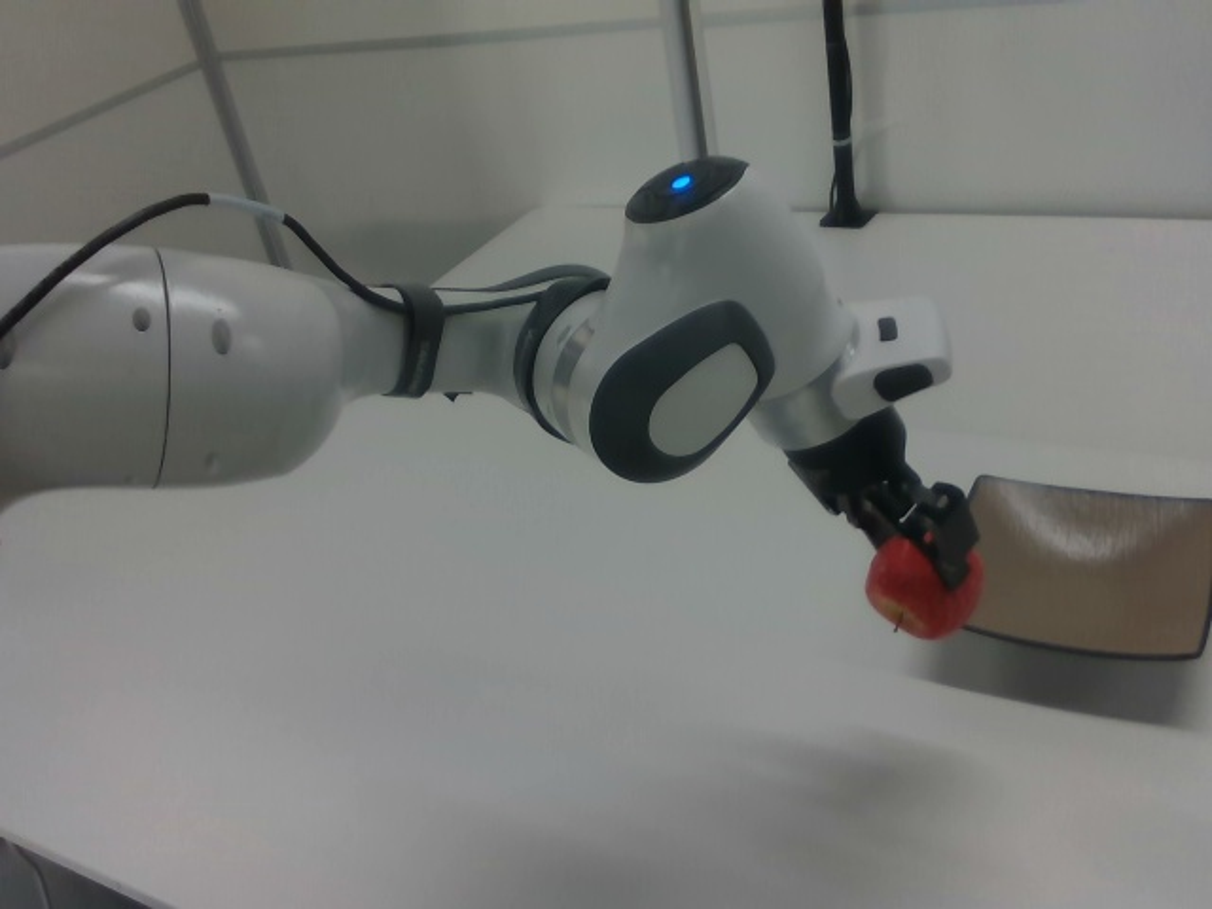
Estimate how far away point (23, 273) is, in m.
0.47
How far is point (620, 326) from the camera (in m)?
0.61
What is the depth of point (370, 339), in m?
0.63
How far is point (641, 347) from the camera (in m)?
0.60
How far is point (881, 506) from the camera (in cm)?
75.0
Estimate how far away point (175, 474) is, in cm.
50.3
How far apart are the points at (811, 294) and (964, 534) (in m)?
0.21
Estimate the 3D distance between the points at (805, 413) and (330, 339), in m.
0.28
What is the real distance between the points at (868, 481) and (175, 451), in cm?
41.7
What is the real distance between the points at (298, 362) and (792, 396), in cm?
29.0
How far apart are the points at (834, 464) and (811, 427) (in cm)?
4.2
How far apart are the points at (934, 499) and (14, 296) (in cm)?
52.0
